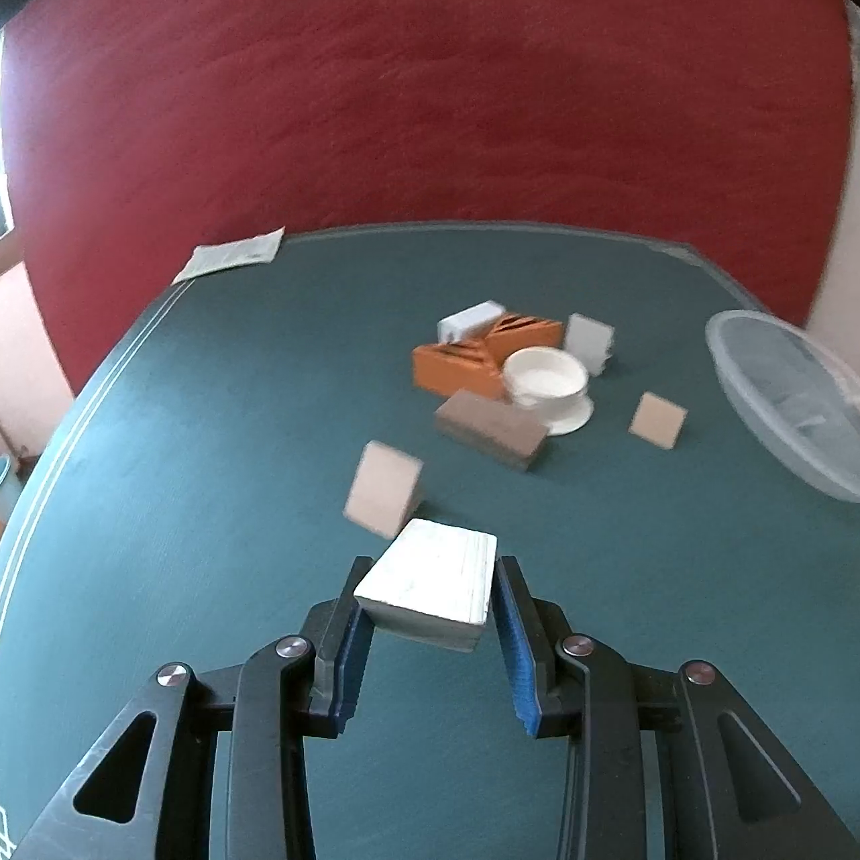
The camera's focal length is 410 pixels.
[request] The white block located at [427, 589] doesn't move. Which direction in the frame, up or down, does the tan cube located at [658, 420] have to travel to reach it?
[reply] down
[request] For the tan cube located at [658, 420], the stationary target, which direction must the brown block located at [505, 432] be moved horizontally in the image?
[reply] right
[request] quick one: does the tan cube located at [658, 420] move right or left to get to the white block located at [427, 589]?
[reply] left
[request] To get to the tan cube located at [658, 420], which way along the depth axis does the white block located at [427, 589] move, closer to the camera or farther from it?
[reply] farther
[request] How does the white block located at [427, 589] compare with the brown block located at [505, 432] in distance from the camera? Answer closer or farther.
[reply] closer
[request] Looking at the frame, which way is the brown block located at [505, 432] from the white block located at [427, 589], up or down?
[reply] up
